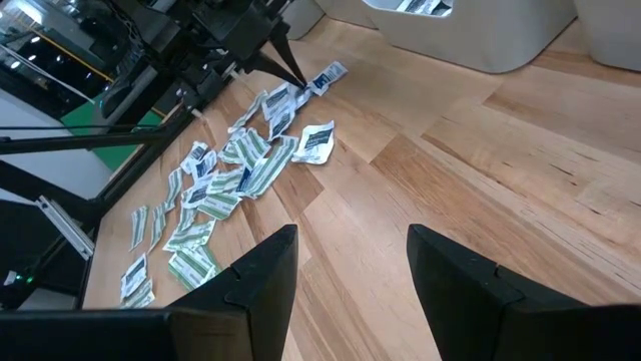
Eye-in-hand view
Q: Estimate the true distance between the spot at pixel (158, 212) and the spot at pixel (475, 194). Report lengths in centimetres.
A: That's roughly 46.1 cm.
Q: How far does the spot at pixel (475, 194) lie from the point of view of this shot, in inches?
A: About 8.3 in from the camera.
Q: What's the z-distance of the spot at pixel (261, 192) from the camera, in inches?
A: Roughly 14.2 in.
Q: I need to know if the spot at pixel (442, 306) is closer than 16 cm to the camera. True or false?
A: True
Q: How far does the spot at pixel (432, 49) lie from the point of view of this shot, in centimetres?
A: Estimated at 29.8 cm.
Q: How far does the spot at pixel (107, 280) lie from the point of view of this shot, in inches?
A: Maybe 19.3 in.
